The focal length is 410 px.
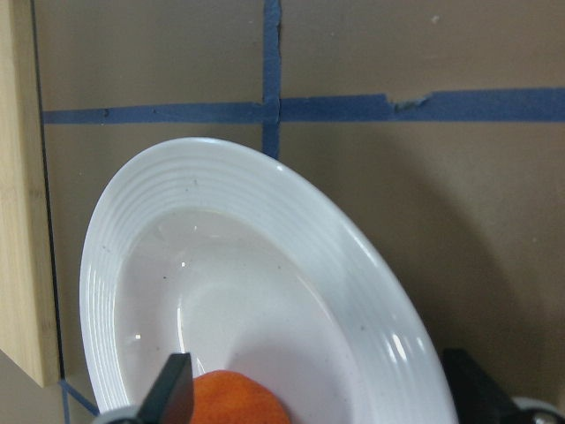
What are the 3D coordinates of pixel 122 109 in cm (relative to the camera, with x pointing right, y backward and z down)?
(-10.1, -25.6, -6.4)

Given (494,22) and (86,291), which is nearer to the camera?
(494,22)

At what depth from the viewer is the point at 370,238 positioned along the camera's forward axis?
0.162 metres

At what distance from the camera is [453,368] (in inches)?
5.36

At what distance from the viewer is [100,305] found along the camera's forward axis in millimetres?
240

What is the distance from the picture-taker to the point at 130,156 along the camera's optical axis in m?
0.258

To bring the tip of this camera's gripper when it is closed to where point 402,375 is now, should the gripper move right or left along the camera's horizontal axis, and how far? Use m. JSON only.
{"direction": "right", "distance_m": 0.024}

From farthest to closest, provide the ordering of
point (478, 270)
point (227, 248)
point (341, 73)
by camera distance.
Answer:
point (227, 248)
point (341, 73)
point (478, 270)

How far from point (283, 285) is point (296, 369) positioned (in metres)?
0.041

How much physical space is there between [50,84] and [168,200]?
19.8cm

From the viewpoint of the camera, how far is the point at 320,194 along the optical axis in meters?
0.134

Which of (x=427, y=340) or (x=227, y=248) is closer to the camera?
(x=427, y=340)

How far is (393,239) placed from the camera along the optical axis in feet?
0.512

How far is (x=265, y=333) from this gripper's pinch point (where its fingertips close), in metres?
0.041

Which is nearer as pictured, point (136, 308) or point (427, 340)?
point (427, 340)

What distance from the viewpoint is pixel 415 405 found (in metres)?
0.123

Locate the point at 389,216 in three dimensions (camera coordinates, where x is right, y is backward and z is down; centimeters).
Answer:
(4.0, -15.5, 0.2)

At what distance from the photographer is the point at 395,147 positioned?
0.150 m

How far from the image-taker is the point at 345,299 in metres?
0.135

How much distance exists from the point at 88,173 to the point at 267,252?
182mm

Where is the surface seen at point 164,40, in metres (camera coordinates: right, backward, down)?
(-0.065, -0.221, -0.093)

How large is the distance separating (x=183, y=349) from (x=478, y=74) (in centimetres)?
20.0

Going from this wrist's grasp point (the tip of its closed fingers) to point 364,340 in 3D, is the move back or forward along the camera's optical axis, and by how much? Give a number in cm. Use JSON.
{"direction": "back", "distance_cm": 2.7}

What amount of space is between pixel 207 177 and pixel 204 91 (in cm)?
6.4

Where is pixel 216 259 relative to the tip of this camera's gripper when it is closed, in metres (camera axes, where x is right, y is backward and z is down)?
(-0.045, -0.042, -0.034)

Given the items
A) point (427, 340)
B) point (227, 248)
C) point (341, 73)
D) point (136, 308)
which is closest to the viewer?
point (427, 340)

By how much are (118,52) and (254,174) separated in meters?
0.158
